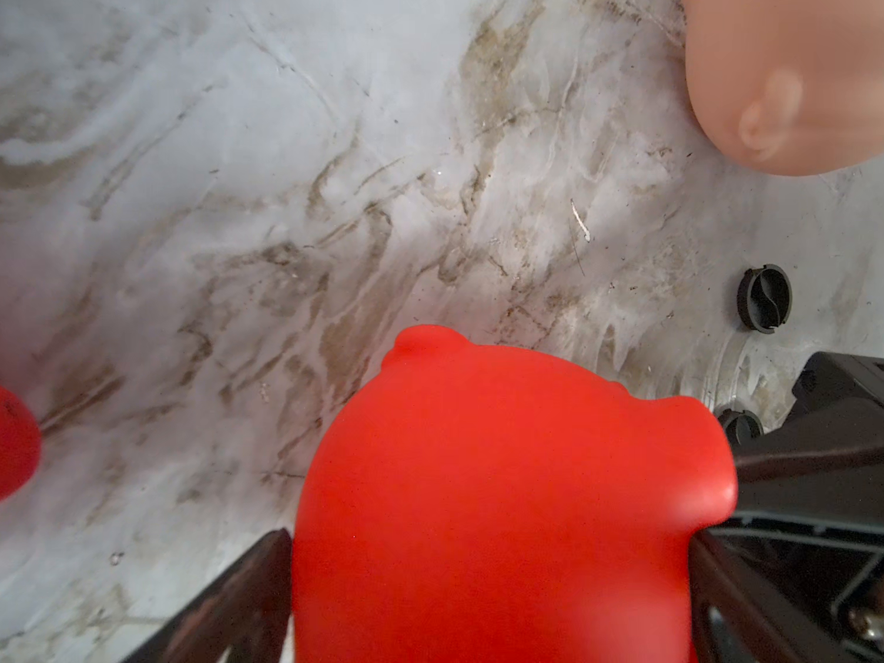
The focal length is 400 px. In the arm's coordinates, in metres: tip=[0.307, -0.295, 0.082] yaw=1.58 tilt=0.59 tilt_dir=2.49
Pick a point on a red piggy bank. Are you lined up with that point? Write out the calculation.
Red piggy bank: at (510, 495)
Where the gripper would land: (490, 548)
Offset right in the picture ≈ -0.003 m
Offset up in the picture ≈ 0.019 m
Picture right, in the arm's axes = (cos(yaw), sin(yaw)) = (cos(1.58), sin(1.58)) = (-0.009, 1.000)
Picture up, in the arm's axes = (-sin(yaw), cos(yaw)) = (-1.000, -0.009)
Move = offset right × picture right + offset up × picture up = -0.003 × (-0.009, 1.000) + 0.019 × (-1.000, -0.009) = (-0.019, -0.003) m
Target = tip + move = (0.307, -0.295) + (-0.019, -0.003) = (0.288, -0.298) m
Length of the move = √((-0.019)² + (-0.003)²) = 0.019 m
Lined up (within 0.02 m)? 0.019 < 0.02, so yes
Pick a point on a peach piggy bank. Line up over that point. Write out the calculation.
Peach piggy bank: at (835, 52)
Where the gripper would land: (490, 548)
Offset right in the picture ≈ 0.120 m
Offset up in the picture ≈ 0.133 m
Picture right, in the arm's axes = (cos(yaw), sin(yaw)) = (cos(1.58), sin(1.58)) = (-0.009, 1.000)
Picture up, in the arm's axes = (-sin(yaw), cos(yaw)) = (-1.000, -0.009)
Move = offset right × picture right + offset up × picture up = 0.120 × (-0.009, 1.000) + 0.133 × (-1.000, -0.009) = (-0.134, 0.119) m
Target = tip + move = (0.307, -0.295) + (-0.134, 0.119) = (0.173, -0.176) m
Length of the move = √((-0.134)² + 0.119²) = 0.179 m
Lined up before moving (within 0.02 m)? 0.179 ≥ 0.02, so no
